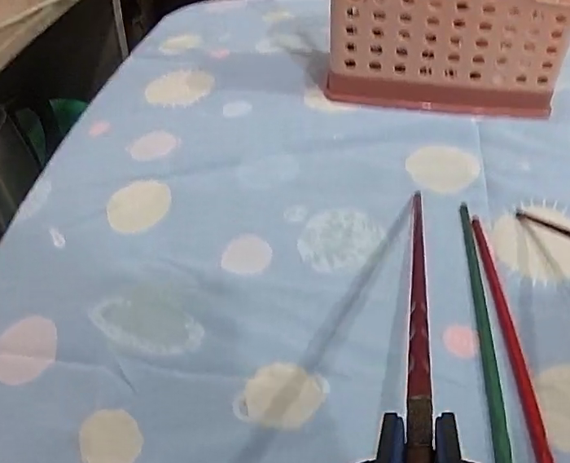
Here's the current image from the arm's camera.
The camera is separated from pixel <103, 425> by 22.6 centimeters.
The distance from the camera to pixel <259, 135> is 36.5 centimeters.
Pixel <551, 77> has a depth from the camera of 34.6 centimeters.
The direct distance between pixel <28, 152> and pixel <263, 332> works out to 54.2 centimeters.
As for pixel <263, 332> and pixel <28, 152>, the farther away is pixel <28, 152>.
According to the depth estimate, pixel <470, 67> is 34.6 centimeters from the camera.
